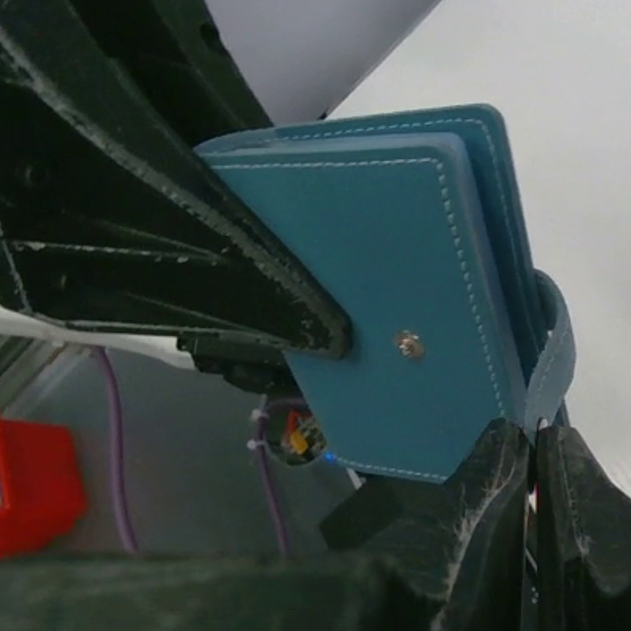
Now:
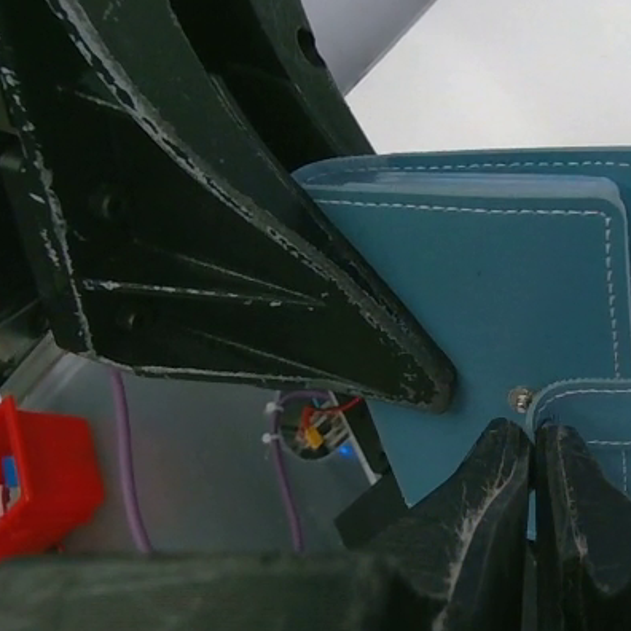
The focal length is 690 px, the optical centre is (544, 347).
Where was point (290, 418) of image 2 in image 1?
[275, 424]
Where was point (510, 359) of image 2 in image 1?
moved
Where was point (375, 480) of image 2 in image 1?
[359, 484]
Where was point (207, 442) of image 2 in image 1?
[192, 449]
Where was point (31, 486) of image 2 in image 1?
[11, 494]
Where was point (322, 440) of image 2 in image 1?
[307, 445]
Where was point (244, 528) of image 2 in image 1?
[228, 534]
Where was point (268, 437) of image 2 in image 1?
[253, 443]
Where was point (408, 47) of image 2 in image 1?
[396, 63]
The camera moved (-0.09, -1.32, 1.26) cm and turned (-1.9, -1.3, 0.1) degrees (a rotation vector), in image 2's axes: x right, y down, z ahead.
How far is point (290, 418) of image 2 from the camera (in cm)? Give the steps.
Same point in image 1: (275, 424)
Lens distortion: small
Without the rotation = (275, 424) rotated by (1.9, 1.3, -0.1) degrees = (294, 401)
Disparity in y = 401 - 418 = -17 px
Pixels from centre = 401 - 347 = 54 px
Depth = (focal length × move down - pixels from centre × move ahead) / disparity = (690 × (-1.32) - 54 × 1.26) / (-17) = (-910.8 - 68.04) / (-17) = -978.84 / (-17) = 57.6 cm
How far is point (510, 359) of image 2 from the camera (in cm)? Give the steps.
Same point in image 1: it moved, so can't triangulate
Depth by eye ≈ 15.1 cm
